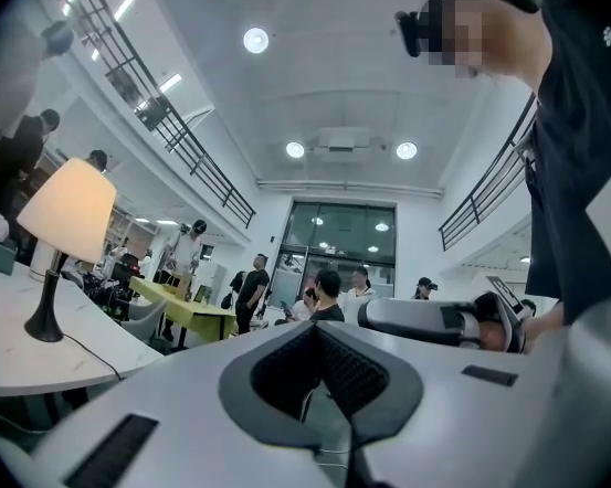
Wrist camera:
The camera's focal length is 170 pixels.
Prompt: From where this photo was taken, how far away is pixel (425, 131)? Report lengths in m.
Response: 3.29 m

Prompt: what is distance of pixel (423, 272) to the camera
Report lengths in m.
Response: 3.83 m

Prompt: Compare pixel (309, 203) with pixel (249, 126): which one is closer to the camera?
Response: Pixel (249, 126)

